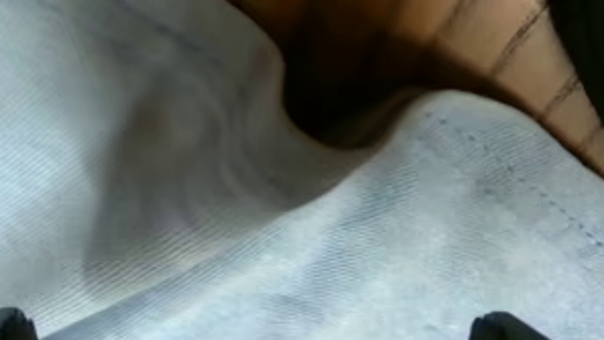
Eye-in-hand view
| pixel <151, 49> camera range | 0.100 m |
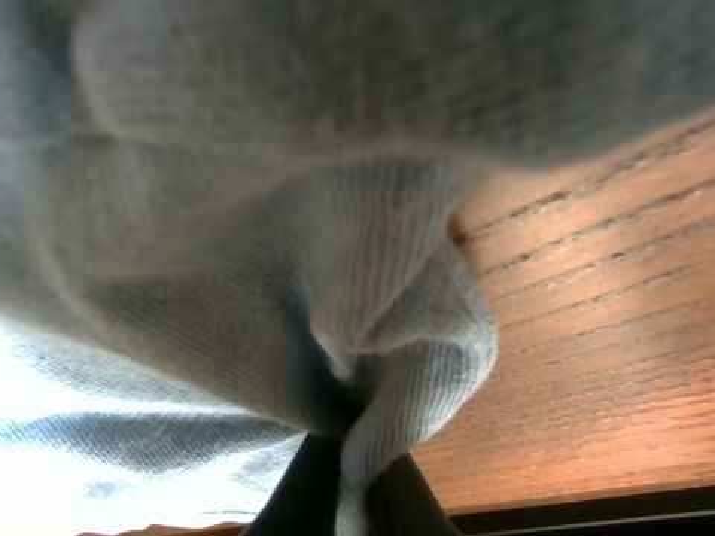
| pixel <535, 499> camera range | 0.138 m |
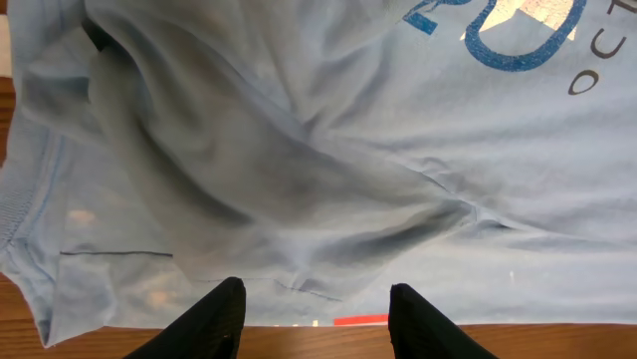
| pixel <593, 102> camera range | 0.178 m |
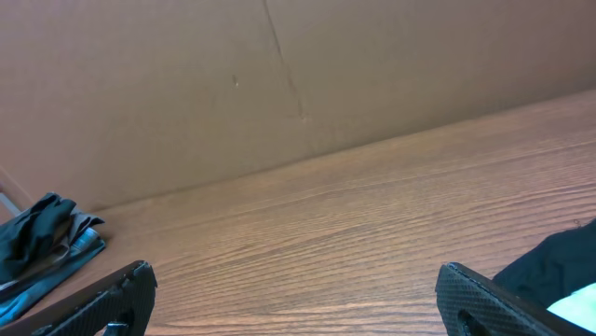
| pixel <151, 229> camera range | 0.606 m |
